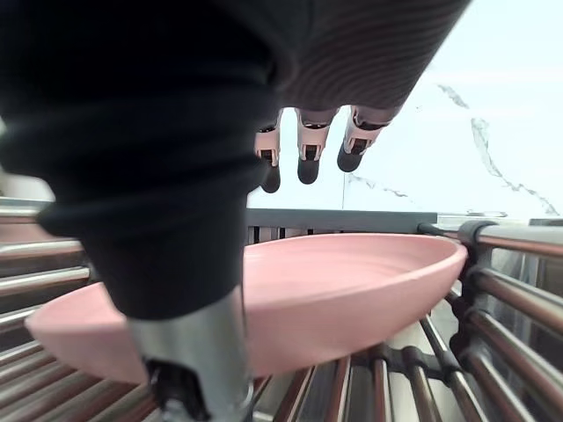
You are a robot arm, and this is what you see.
camera depth of the point at (x=492, y=96) (centimeters) ... 36
sensor-to-point at (x=323, y=264) distance (centimeters) ... 23
the point at (x=411, y=72) camera depth (centimeters) ... 7
greater camera distance (the point at (x=52, y=162), the point at (x=204, y=404)) ... point at (x=204, y=404)
